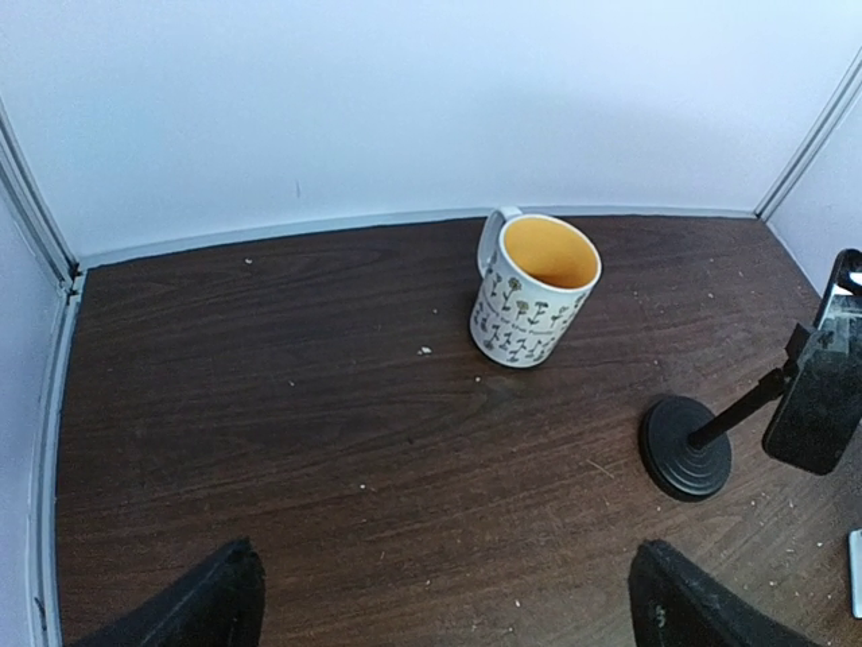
A puck slides from the black stand at pixel (683, 441) horizontally toward the right border of the image. Will it go over the image's central vertical line?
=> no
Measuring x from the photo's centre, increasing to the right, is the black phone at pixel (815, 418)'s horizontal error negative or positive?
=> positive
Would an arrow drawn from the gripper pointing toward the black phone at pixel (815, 418) aim to the right or left?
=> right
